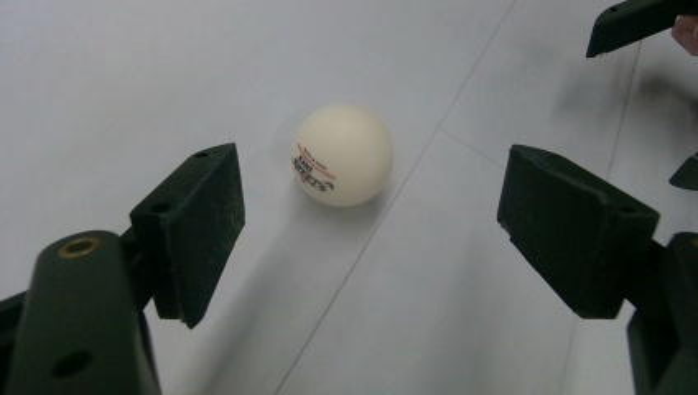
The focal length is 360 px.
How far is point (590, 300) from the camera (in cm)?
7.8
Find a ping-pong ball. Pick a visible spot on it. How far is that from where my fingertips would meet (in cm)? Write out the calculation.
Where the fingertips would meet: pixel (364, 182), depth ≈ 10.8 cm
Ping-pong ball: pixel (343, 153), depth ≈ 12.3 cm
Forward = object depth − fingertip depth = 12.3 − 10.8 = 1.5 cm
Right of the fingertips ≈ -0.7 cm
Down from the fingertips ≈ -1.0 cm
Distance = √(forward² + right² + down²) = √(1.5² + (-0.7)² + (-1.0)²) = 1.9 cm
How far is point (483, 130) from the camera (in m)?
0.191
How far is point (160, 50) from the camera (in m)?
0.175
